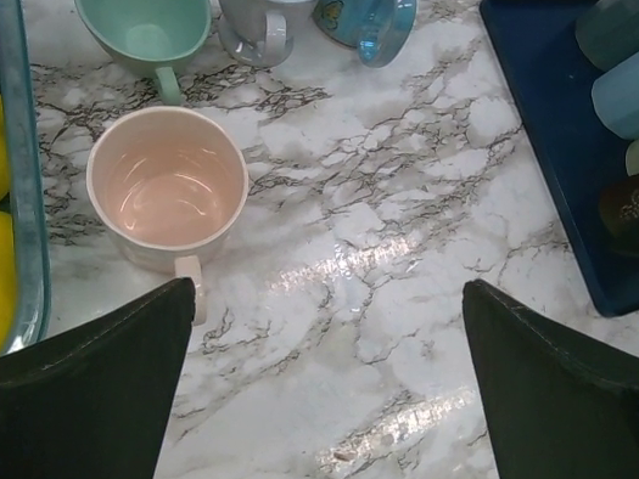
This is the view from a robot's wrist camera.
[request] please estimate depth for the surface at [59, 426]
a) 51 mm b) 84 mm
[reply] b) 84 mm
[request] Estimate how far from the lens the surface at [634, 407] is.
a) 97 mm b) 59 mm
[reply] b) 59 mm
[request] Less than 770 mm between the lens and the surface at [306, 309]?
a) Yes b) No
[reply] a) Yes
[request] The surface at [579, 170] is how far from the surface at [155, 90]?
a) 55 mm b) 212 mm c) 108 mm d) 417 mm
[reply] d) 417 mm
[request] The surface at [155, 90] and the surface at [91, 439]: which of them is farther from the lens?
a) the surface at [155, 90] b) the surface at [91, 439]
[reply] a) the surface at [155, 90]
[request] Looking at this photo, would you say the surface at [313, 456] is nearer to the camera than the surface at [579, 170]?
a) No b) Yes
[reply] b) Yes
